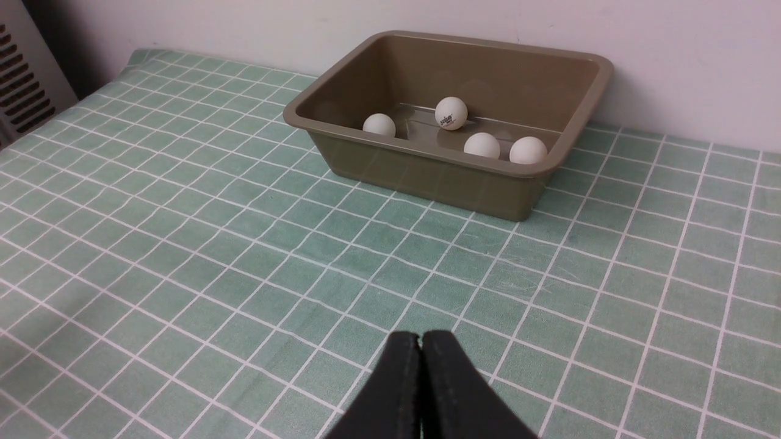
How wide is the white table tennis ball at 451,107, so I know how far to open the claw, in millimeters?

35 millimeters

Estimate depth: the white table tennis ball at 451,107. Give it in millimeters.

608 millimeters

